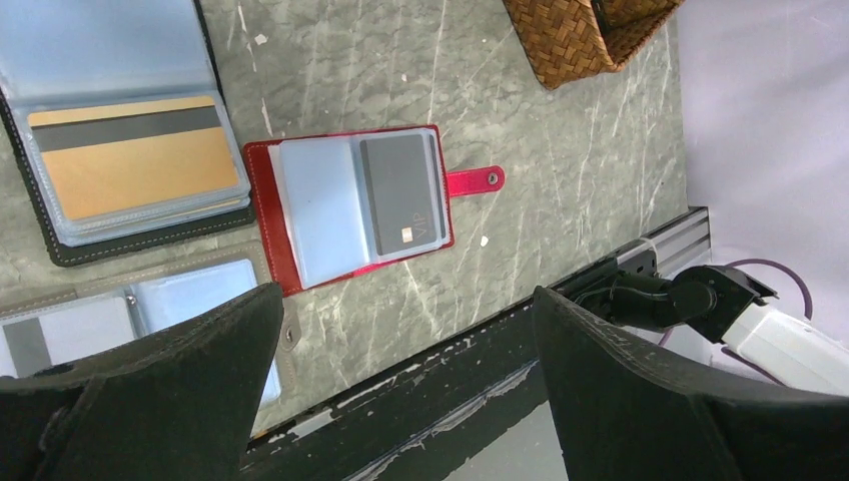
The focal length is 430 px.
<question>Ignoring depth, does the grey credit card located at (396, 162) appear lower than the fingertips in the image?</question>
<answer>No.</answer>
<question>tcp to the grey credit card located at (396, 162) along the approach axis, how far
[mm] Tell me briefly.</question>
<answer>Close to 173 mm.</answer>
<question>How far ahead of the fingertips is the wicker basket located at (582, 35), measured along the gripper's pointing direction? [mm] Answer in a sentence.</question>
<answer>I'd say 295 mm.</answer>
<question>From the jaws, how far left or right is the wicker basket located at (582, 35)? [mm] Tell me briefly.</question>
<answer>Close to 141 mm to the right.</answer>
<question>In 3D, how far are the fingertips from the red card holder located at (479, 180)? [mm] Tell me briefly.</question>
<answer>234 mm in a straight line.</answer>
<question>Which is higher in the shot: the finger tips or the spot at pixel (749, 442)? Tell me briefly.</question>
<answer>In the shot, the finger tips appear higher than the spot at pixel (749, 442).</answer>
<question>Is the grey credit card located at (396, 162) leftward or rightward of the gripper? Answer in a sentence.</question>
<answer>The answer is left.</answer>
